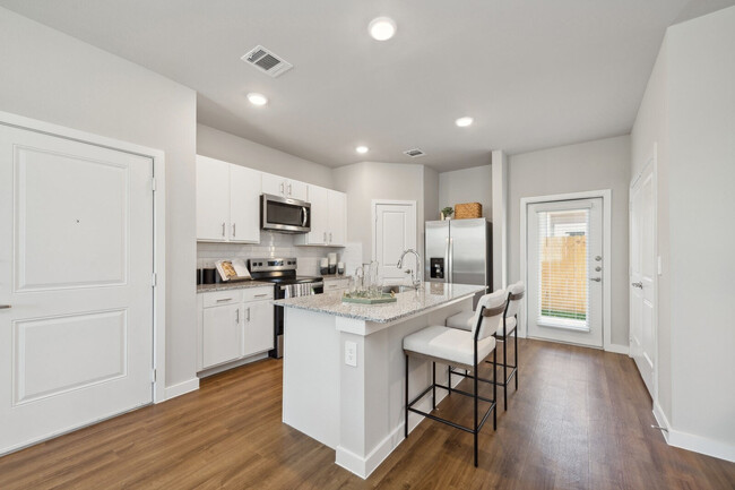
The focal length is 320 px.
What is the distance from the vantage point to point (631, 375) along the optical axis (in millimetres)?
3174

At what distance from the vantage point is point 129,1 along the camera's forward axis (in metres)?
1.88

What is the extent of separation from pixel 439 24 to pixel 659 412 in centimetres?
306

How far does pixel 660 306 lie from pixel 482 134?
99.1 inches

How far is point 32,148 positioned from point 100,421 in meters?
1.90

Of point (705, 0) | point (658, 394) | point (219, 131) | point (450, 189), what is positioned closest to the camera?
point (705, 0)

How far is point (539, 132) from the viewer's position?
3854 millimetres

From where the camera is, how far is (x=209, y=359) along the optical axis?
3.04 meters

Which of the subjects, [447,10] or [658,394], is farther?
[658,394]

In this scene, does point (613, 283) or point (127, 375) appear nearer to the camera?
point (127, 375)

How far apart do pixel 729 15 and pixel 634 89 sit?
968mm

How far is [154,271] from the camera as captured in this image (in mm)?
2566

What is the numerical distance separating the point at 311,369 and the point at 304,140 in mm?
2973

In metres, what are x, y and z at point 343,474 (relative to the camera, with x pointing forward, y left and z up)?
(1.73, 0.13, -1.25)

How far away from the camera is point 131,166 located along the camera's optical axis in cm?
245

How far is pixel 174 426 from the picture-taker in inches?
87.4

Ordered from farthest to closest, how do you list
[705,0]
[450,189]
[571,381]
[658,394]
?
[450,189]
[571,381]
[658,394]
[705,0]

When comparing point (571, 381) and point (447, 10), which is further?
point (571, 381)

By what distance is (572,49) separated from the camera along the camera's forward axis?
90.0 inches

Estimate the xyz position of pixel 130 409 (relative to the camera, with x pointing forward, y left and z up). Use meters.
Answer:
(2.41, 1.80, -1.24)

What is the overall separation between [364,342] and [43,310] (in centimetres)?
210

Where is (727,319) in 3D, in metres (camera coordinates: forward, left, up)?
(1.89, -2.14, -0.44)

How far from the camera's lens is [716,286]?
1.91 m
